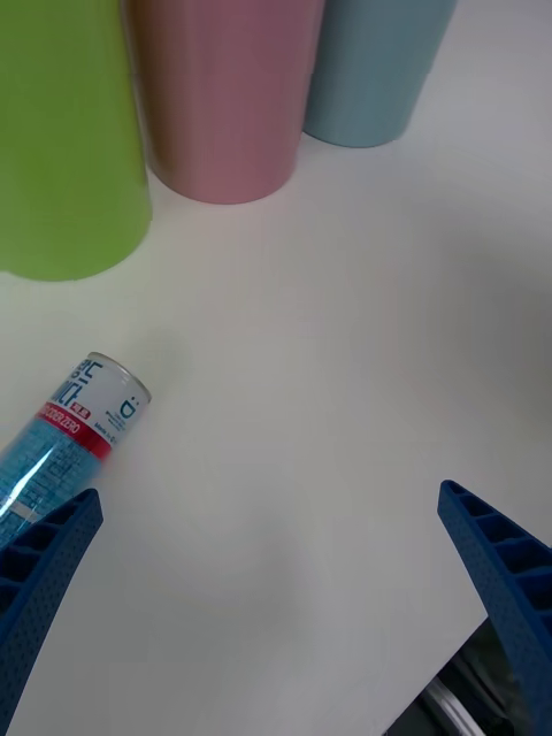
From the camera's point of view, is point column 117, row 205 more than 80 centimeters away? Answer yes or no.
no
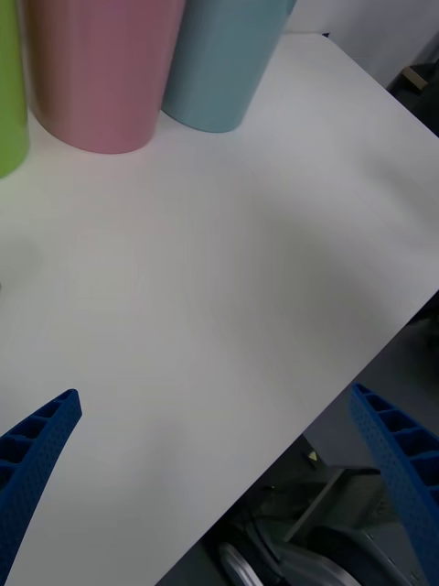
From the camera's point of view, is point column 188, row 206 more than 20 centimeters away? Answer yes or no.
yes
